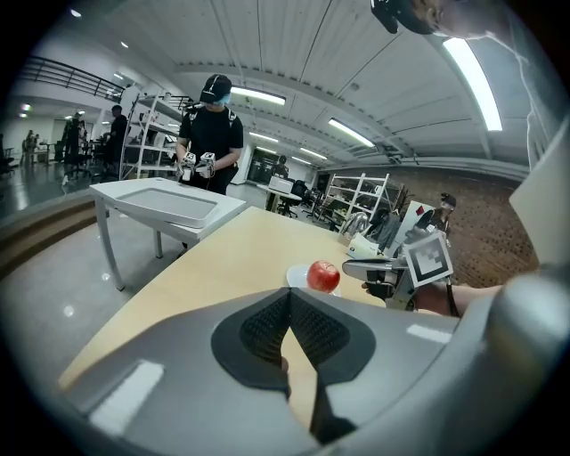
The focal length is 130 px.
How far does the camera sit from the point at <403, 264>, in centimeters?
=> I'd estimate 18.5 cm.
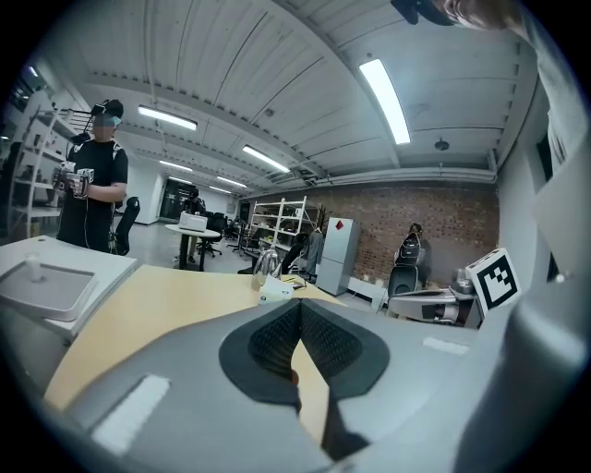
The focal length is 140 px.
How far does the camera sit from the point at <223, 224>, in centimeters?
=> I'd estimate 358.8 cm.
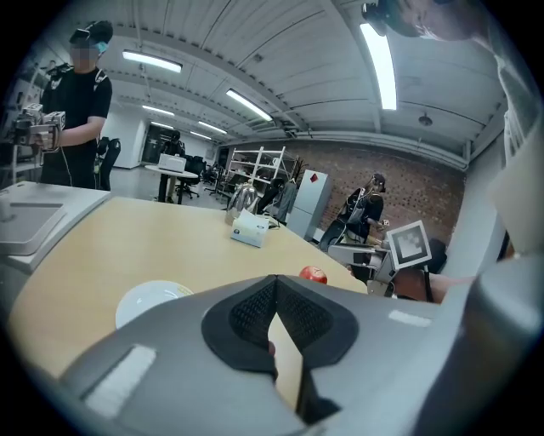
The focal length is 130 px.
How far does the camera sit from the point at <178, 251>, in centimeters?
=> I'd estimate 30.5 cm.
